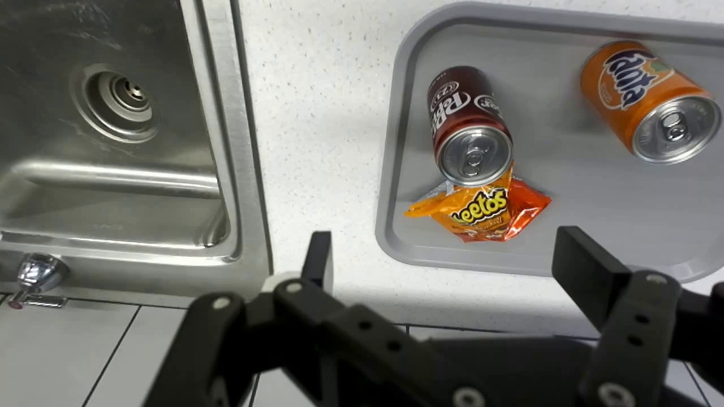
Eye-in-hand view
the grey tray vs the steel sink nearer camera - The grey tray.
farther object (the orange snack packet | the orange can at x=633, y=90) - The orange snack packet.
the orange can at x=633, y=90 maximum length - 4 inches.
